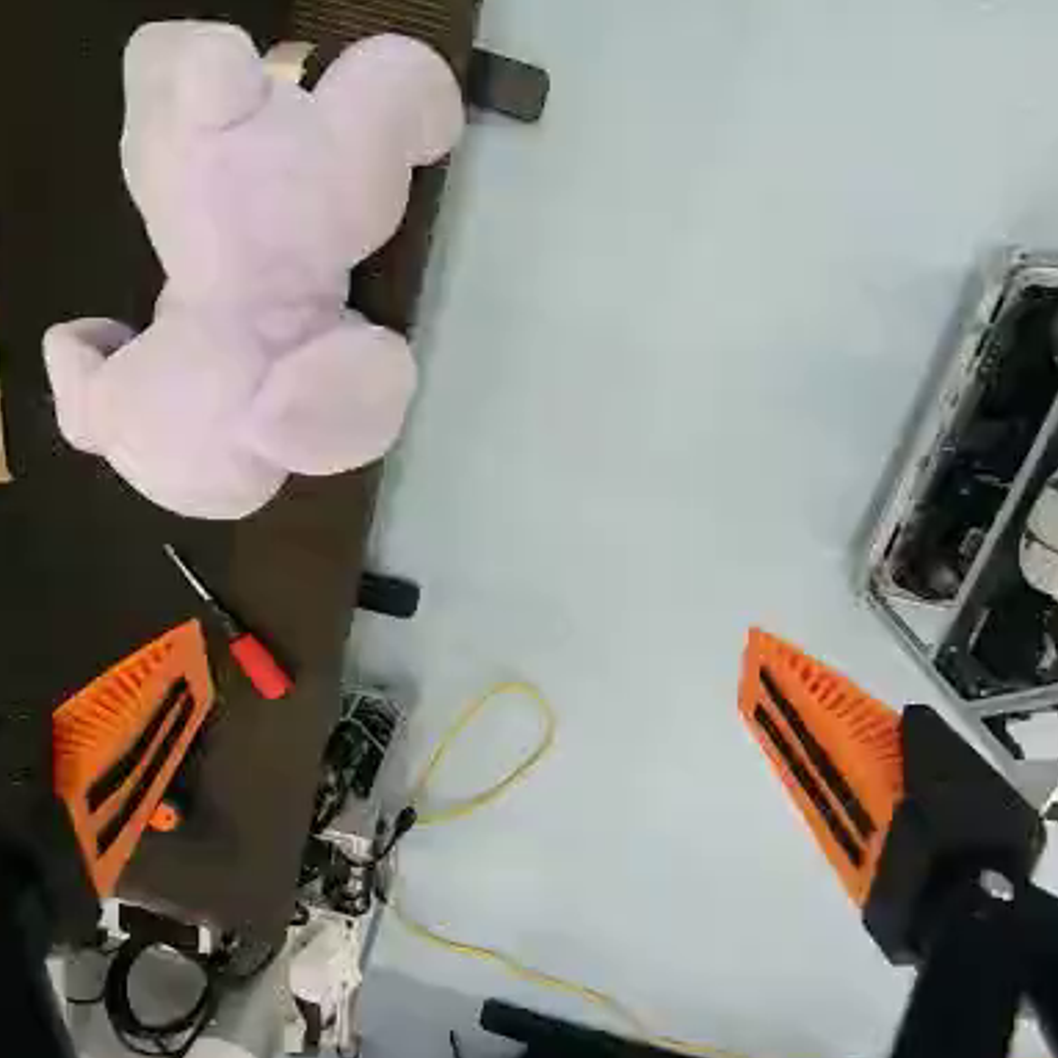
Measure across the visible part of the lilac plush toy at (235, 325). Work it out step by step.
True span ≈ 23.2 cm
Edges: (200, 515), (282, 80)
Apparent span = √((282 − 200)² + (515 − 80)²) = 443 px
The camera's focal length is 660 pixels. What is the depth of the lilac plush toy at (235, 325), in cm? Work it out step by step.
Distance = focal length × true span ÷ apparent span = 660 × 23.2 ÷ 443 = 34.6 cm
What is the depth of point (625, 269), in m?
1.02
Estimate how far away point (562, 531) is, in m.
1.18
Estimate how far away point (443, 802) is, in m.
1.44
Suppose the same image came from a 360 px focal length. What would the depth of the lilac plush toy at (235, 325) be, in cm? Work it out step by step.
Distance = focal length × true span ÷ apparent span = 360 × 23.2 ÷ 443 = 18.9 cm
